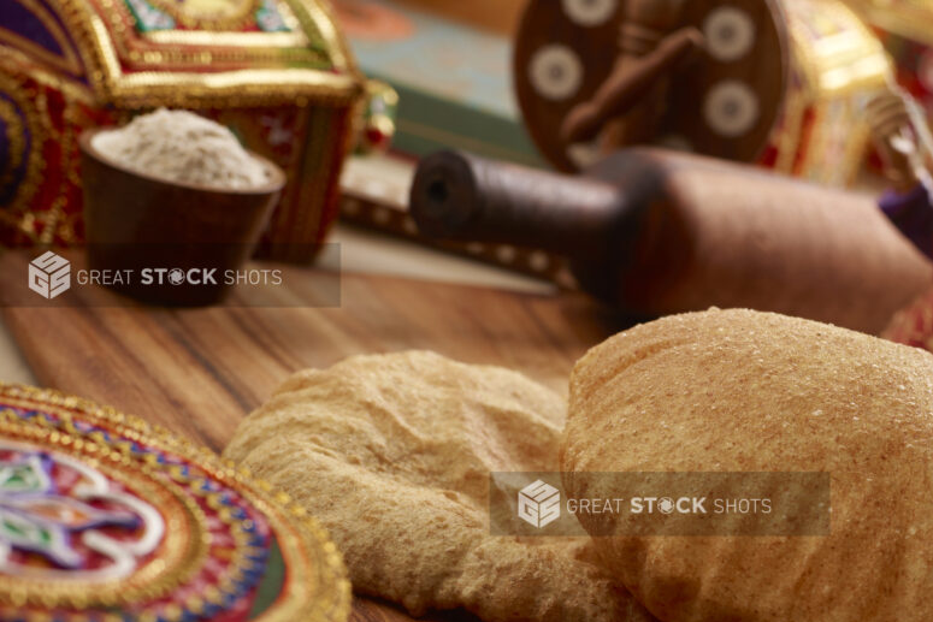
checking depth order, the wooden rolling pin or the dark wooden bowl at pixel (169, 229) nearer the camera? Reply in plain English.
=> The nearer one is the dark wooden bowl.
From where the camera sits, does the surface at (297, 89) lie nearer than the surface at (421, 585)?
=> no
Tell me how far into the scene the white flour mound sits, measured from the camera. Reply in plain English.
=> Somewhere near 74.4 cm.
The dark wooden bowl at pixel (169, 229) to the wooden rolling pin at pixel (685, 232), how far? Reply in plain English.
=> Estimated: 23.2 cm.
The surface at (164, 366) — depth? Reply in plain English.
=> The camera is 72.2 cm from the surface at (164, 366).
